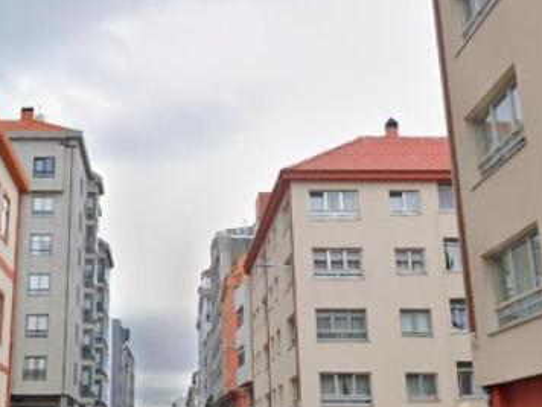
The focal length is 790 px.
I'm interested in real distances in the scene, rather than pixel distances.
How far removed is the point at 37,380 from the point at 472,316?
1907 inches

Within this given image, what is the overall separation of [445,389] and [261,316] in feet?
64.5

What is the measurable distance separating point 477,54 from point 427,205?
2429cm

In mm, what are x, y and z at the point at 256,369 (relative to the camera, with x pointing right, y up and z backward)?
(-908, -11783, -55403)

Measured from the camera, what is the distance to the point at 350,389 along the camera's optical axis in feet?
123

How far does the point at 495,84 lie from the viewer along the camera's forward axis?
15098 mm

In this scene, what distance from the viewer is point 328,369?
37526 mm

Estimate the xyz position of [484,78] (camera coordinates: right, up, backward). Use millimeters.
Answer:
(4331, 2502, -15604)

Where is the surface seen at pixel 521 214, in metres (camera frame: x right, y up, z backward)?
(4.61, -0.20, -14.08)

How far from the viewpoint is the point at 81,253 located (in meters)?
64.4

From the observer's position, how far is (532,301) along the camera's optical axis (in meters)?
14.0

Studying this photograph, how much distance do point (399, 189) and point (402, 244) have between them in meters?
3.00

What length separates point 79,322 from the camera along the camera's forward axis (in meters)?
64.3

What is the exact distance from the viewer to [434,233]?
3920 centimetres

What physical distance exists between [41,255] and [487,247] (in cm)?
5162

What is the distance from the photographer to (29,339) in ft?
195

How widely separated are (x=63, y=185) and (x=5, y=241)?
28934 millimetres

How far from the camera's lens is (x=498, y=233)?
1504cm
